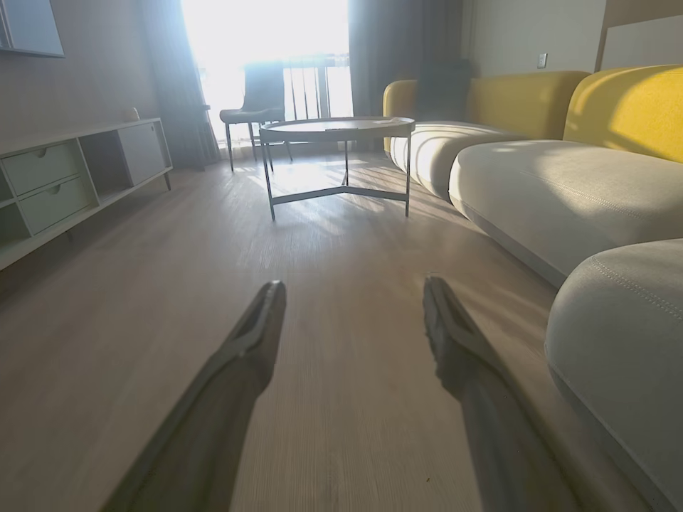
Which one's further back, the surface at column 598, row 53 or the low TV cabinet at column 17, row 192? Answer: The surface at column 598, row 53
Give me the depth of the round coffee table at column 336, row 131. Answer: ~1.59 meters
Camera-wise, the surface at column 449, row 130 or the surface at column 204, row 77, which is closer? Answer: The surface at column 449, row 130
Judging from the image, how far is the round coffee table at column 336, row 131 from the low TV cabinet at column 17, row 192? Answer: ~1.25 meters
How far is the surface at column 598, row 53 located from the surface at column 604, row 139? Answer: ~0.96 meters
